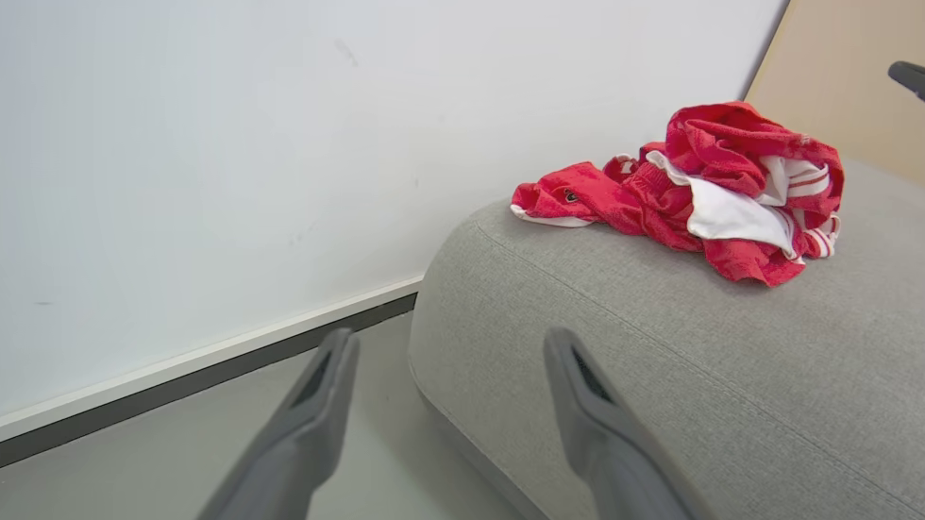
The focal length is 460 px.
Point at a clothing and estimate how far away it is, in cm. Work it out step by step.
Position in the image: (726, 190)
Endpoints: (666, 246), (708, 105)
Span in pixels = sqrt((708 - 666)^2 + (246 - 105)^2) = 147 px
Actual span ≈ 13.6 cm
Depth = focal length * actual span / span in pixels = 460 * 13.6 / 147 = 42.6 cm
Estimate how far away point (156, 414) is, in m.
0.605
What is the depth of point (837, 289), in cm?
40.4
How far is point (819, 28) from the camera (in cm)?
118.5
